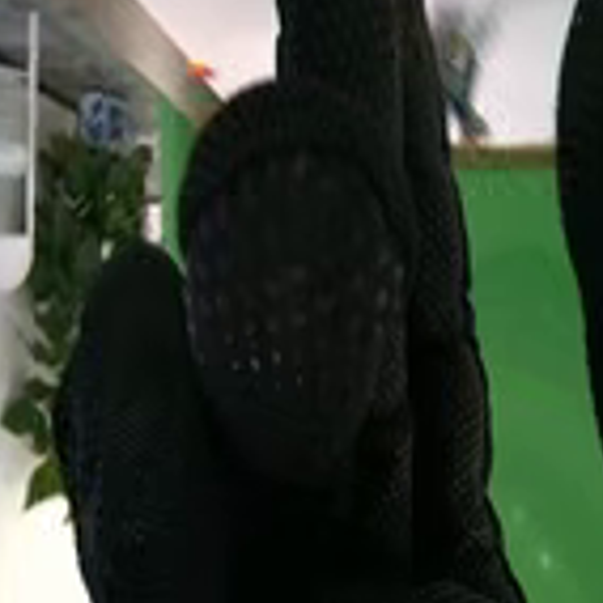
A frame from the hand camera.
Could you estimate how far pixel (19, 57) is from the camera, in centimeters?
238.6 centimeters
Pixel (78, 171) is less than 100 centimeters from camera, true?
no
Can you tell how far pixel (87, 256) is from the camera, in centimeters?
257.3 centimeters
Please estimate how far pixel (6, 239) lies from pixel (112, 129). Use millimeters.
639 millimeters
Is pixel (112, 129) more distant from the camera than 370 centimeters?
no
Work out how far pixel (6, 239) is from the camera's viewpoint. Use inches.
92.3 inches
